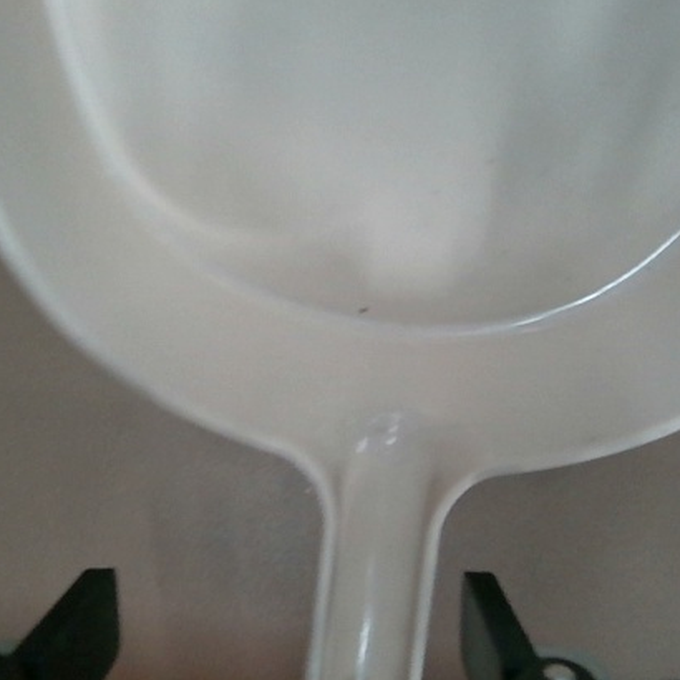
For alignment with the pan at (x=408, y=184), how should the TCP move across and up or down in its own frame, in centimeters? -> 3.3 cm right, 11.5 cm up
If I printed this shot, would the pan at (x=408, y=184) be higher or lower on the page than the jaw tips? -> higher
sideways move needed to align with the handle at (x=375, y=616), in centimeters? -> 2.3 cm right
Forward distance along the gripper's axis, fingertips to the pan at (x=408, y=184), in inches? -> approx. 1.4 in
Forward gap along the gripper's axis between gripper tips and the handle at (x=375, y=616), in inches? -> approx. 0.3 in
